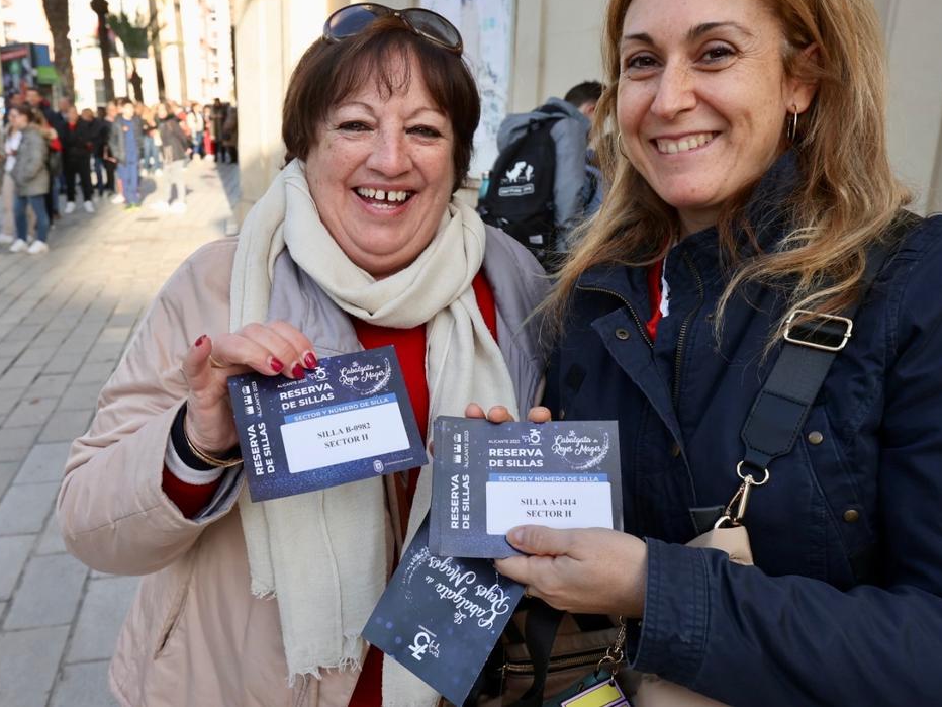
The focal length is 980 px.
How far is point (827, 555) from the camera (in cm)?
80.6
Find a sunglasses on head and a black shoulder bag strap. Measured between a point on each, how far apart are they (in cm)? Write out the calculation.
Sunglasses on head: pixel (407, 16), depth ≈ 106.1 cm
Black shoulder bag strap: pixel (794, 386), depth ≈ 81.3 cm
Gap in the image plane ≈ 49.8 cm
Depth gap = 106.1 - 81.3 = 24.8 cm
Distance = √(gap in the image plane² + depth gap²) = √(49.8² + 24.8²) = 55.6 cm
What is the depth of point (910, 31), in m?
1.571
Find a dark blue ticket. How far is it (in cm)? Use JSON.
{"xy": [324, 426], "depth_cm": 89.7}
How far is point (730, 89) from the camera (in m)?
0.885
